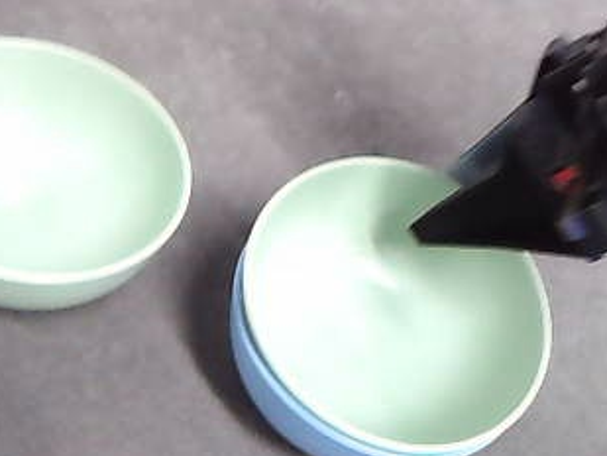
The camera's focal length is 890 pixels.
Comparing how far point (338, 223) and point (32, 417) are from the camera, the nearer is point (32, 417).
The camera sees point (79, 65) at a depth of 42.9 centimetres.
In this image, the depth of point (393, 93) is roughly 59.0 centimetres.
